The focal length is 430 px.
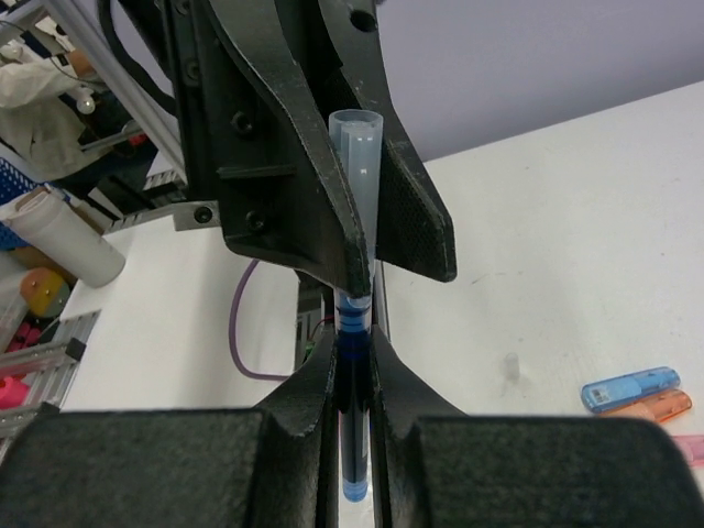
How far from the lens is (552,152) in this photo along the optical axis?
637 mm

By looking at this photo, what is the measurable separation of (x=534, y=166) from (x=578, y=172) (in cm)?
6.1

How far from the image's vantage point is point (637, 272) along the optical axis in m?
0.480

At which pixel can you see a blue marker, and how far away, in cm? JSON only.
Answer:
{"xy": [629, 387], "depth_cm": 40.0}

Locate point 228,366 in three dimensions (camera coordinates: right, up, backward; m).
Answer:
(-0.178, -0.129, -0.579)

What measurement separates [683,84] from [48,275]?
8.416ft

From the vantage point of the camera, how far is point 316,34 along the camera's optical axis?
0.131m

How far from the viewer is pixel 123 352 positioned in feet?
2.185

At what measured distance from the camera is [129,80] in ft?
2.040

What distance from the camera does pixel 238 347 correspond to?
1.958 feet

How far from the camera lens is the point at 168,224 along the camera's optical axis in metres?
0.848

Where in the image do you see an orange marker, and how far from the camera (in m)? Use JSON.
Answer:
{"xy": [650, 407], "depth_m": 0.384}

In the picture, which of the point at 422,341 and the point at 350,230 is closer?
the point at 350,230

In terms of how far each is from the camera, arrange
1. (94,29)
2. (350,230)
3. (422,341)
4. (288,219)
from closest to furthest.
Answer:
1. (350,230)
2. (288,219)
3. (422,341)
4. (94,29)

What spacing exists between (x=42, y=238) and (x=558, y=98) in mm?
860

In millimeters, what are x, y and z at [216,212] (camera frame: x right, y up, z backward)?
(-48, 19, -145)

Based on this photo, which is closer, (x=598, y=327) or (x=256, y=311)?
(x=598, y=327)

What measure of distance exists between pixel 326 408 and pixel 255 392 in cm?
48.9

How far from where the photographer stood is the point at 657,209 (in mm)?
521
